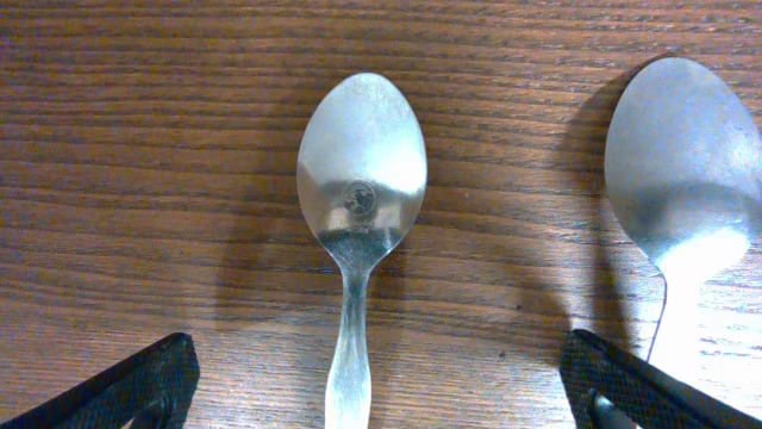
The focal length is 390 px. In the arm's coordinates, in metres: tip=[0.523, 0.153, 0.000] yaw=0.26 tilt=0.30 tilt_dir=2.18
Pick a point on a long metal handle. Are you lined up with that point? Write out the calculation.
Long metal handle: at (348, 389)
Where the gripper would land: (381, 337)
Error right in the image ≈ -0.007 m
Error up in the image ≈ -0.012 m
Image right, in the arm's axes = (cos(yaw), sin(yaw)) = (cos(0.26), sin(0.26)) = (0.966, 0.257)
Image up, in the arm's axes = (-sin(yaw), cos(yaw)) = (-0.257, 0.966)
Move = error right × image right + error up × image up = -0.007 × (0.966, 0.257) + (-0.012) × (-0.257, 0.966) = (-0.004, -0.013) m
Target = tip + move = (0.523, 0.153) + (-0.004, -0.013) = (0.519, 0.140) m
Distance to move = √((-0.004)² + (-0.013)²) = 0.014 m
Lined up (within 0.02 m)? 0.014 < 0.02, so yes
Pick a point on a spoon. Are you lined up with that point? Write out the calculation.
Spoon: at (361, 168)
Where the gripper would land: (381, 337)
Error right in the image ≈ -0.004 m
Error up in the image ≈ 0.044 m
Image right, in the arm's axes = (cos(yaw), sin(yaw)) = (cos(0.26), sin(0.26)) = (0.966, 0.257)
Image up, in the arm's axes = (-sin(yaw), cos(yaw)) = (-0.257, 0.966)
Move = error right × image right + error up × image up = -0.004 × (0.966, 0.257) + 0.044 × (-0.257, 0.966) = (-0.015, 0.041) m
Target = tip + move = (0.523, 0.153) + (-0.015, 0.041) = (0.508, 0.194) m
Distance to move = √((-0.015)² + 0.041²) = 0.044 m
Lined up (within 0.02 m)? 0.044 ≥ 0.02, so no
